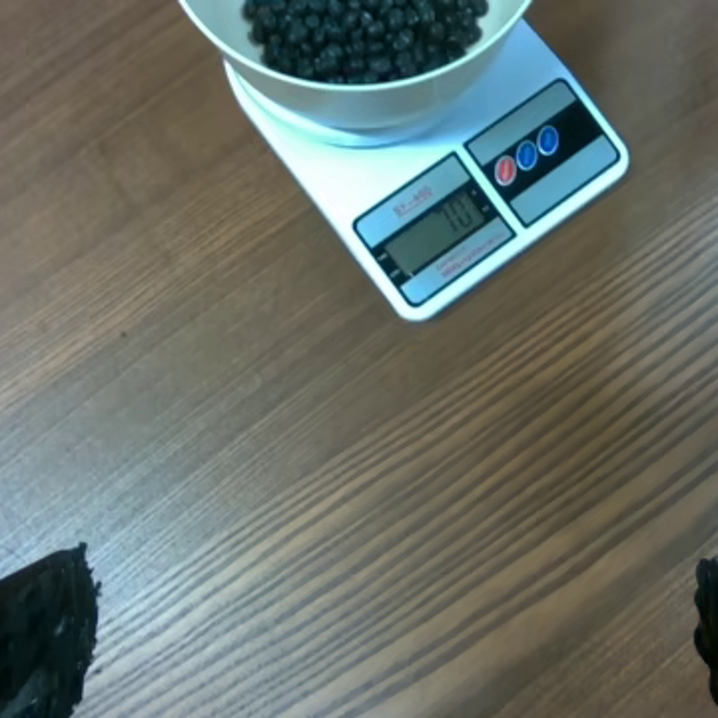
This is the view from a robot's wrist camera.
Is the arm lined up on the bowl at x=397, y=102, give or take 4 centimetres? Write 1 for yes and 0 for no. 0
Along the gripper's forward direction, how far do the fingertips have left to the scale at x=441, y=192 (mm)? About 266 millimetres
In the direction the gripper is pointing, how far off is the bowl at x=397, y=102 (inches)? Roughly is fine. About 9 inches
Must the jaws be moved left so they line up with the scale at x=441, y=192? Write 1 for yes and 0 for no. 0
